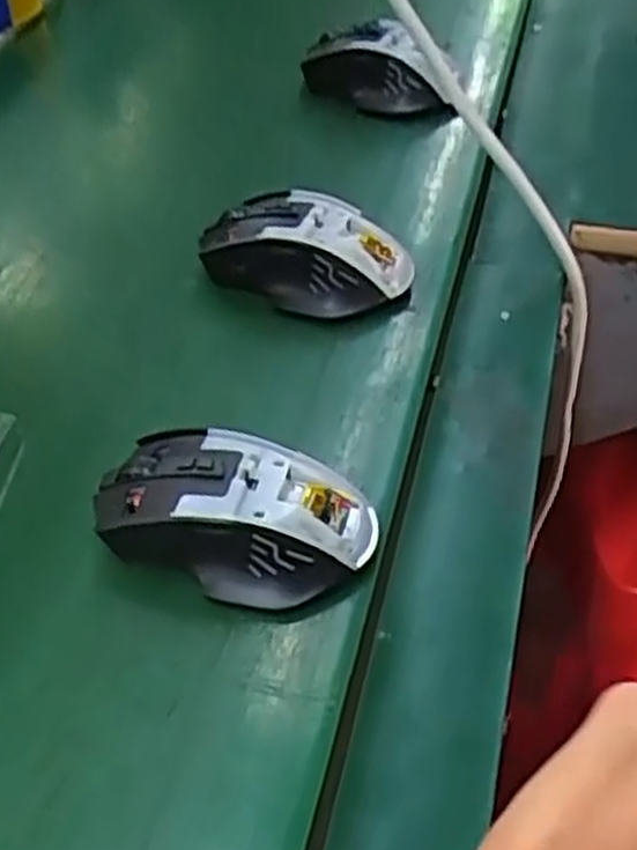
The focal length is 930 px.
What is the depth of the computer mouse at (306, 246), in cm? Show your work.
Endpoints: (217, 218), (409, 298)
Actual span: about 11.1 cm
Span in the image = sqrt((409 - 217)^2 + (298 - 218)^2) = 208 px
Distance from the camera = focal length * actual span / span in the image = 930 * 11.1 / 208 = 49.6 cm
